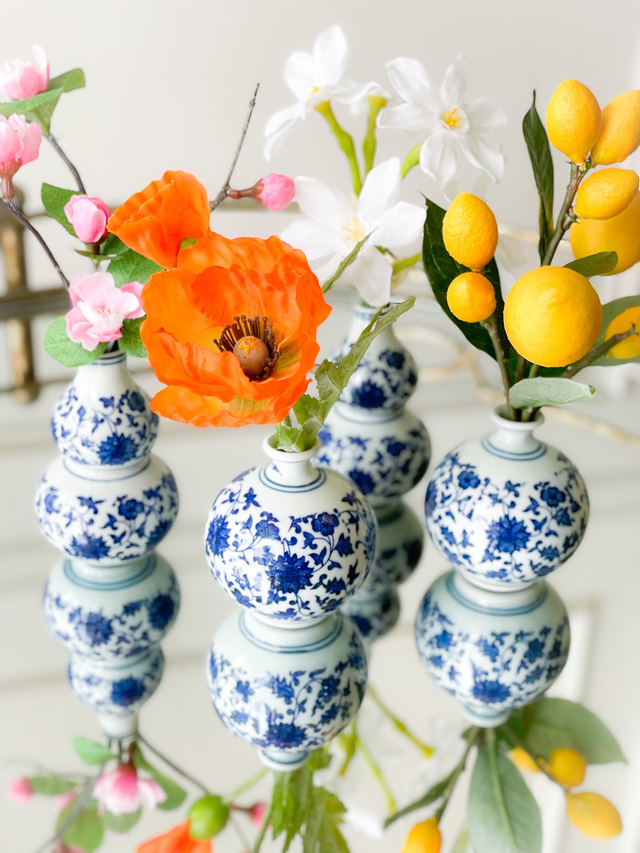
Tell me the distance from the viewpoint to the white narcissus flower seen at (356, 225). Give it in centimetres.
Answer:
73.0 centimetres
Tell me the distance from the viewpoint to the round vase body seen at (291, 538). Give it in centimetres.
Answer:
68.3 centimetres
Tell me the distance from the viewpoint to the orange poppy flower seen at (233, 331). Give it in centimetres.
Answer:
63.3 centimetres
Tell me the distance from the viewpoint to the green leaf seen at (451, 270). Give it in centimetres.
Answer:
69.9 centimetres
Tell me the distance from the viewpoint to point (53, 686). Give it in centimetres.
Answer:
75.9 centimetres
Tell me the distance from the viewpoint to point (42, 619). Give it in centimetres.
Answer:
80.5 centimetres
